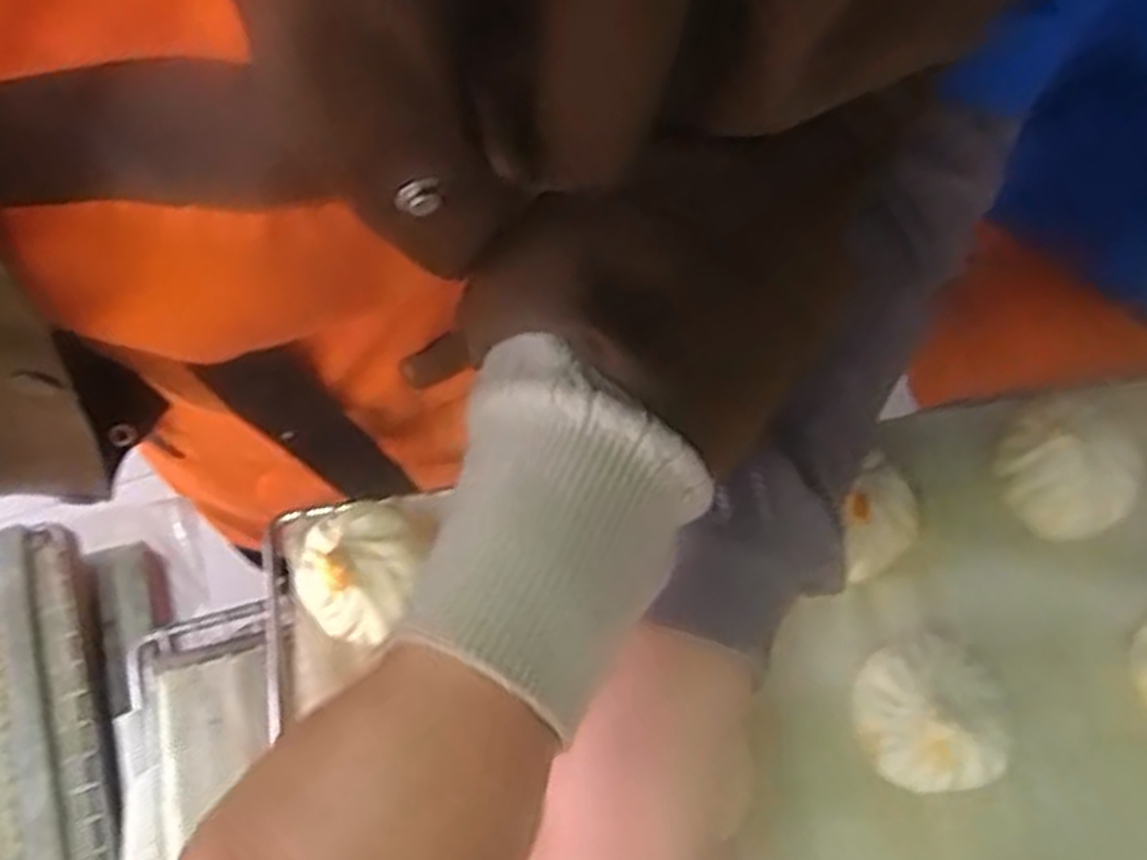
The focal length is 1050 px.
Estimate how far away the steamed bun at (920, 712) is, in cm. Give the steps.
Endpoints: (929, 630), (929, 795)
Real size ~ 5.9 cm
Size in pixels = 795 - 630 = 165 px
Depth = focal length * real size / size in pixels = 1050 * 5.9 / 165 = 37.5 cm
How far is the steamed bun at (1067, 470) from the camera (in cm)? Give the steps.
Endpoints: (991, 470), (1144, 470)
Real size ~ 5.9 cm
Size in pixels = 1144 - 991 = 153 px
Depth = focal length * real size / size in pixels = 1050 * 5.9 / 153 = 40.5 cm
